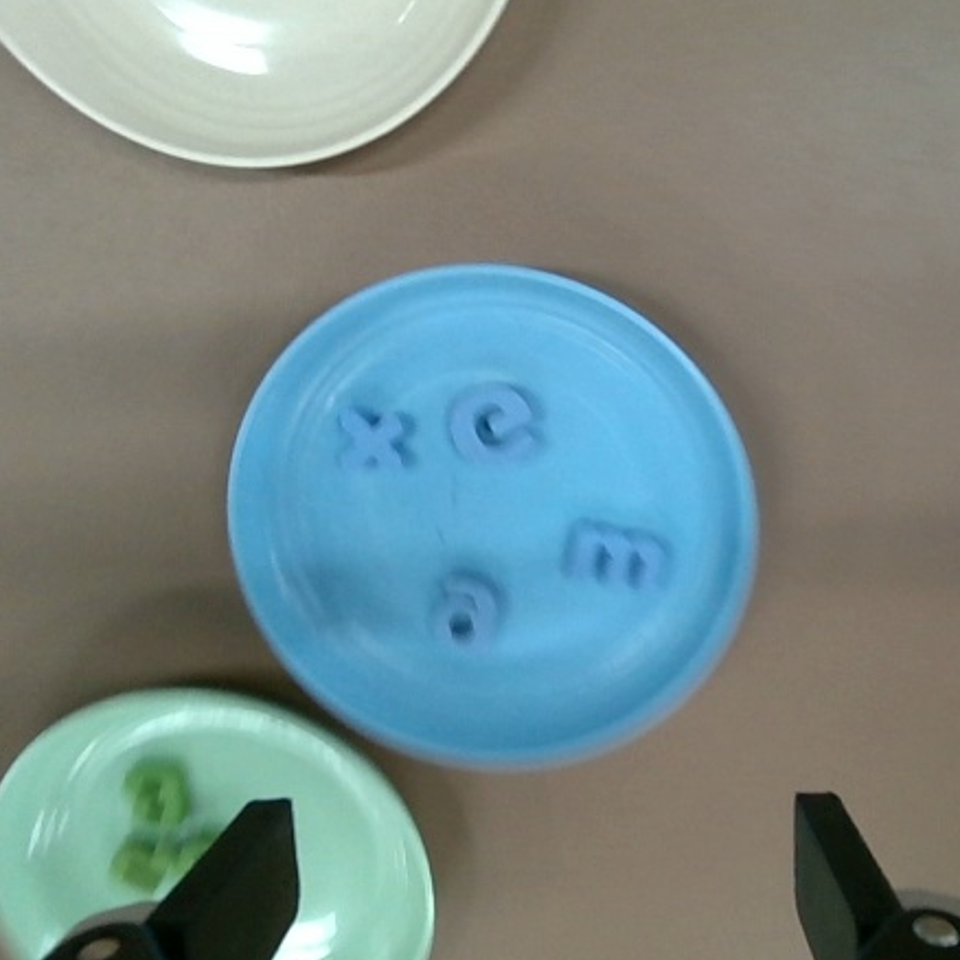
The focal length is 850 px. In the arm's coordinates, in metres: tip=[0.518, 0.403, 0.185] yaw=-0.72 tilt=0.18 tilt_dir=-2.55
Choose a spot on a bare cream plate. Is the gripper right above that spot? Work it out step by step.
Bare cream plate: pixel (248, 64)
Where the gripper would land: (589, 519)
Error right in the picture ≈ -0.117 m
Error up in the picture ≈ 0.169 m
Picture right, in the arm's axes = (cos(yaw), sin(yaw)) = (cos(-0.72), sin(-0.72)) = (0.752, -0.659)
Picture up, in the arm's axes = (-sin(yaw), cos(yaw)) = (0.659, 0.752)
Move = error right × picture right + error up × picture up = -0.117 × (0.752, -0.659) + 0.169 × (0.659, 0.752) = (0.023, 0.204) m
Goal = tip + move = (0.518, 0.403) + (0.023, 0.204) = (0.541, 0.607) m
Length of the move = √(0.023² + 0.204²) = 0.205 m
Lined up (within 0.02 m)? 0.205 ≥ 0.02, so no
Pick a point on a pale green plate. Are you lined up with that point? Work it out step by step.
Pale green plate: pixel (334, 853)
Where the gripper would land: (589, 519)
Error right in the picture ≈ -0.120 m
Error up in the picture ≈ -0.159 m
Picture right, in the arm's axes = (cos(yaw), sin(yaw)) = (cos(-0.72), sin(-0.72)) = (0.752, -0.659)
Picture up, in the arm's axes = (-sin(yaw), cos(yaw)) = (0.659, 0.752)
Move = error right × picture right + error up × picture up = -0.120 × (0.752, -0.659) + (-0.159) × (0.659, 0.752) = (-0.195, -0.040) m
Goal = tip + move = (0.518, 0.403) + (-0.195, -0.040) = (0.323, 0.363) m
Length of the move = √((-0.195)² + (-0.040)²) = 0.199 m
Lined up (within 0.02 m)? 0.199 ≥ 0.02, so no
